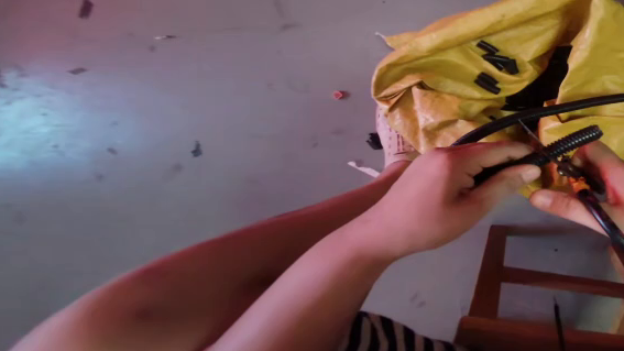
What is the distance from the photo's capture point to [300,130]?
2.766 ft

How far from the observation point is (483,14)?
0.419 meters

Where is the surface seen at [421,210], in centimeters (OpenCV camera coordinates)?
(5.6, 3.3, 23.7)

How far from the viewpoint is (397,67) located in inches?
21.11

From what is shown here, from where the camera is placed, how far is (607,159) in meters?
0.216

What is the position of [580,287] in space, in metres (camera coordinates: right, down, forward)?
(0.385, 0.273, 0.528)

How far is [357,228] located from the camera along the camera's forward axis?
0.869 feet

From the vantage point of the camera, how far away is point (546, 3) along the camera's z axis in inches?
14.19

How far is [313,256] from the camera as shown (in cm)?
27.9

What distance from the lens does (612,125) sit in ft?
1.357

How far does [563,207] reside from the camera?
0.714ft

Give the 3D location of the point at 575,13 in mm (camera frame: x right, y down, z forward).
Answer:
(332, -312, 400)

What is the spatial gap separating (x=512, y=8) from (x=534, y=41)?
10.6 cm
